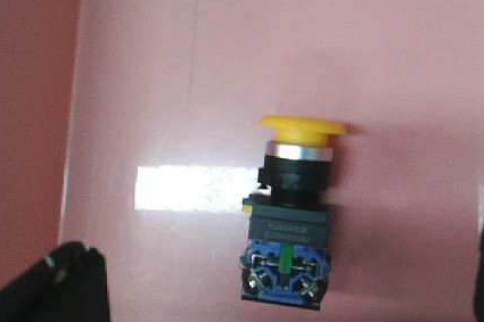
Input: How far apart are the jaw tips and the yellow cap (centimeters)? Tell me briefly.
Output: The separation between the fingertips and the yellow cap measures 11.8 centimetres.
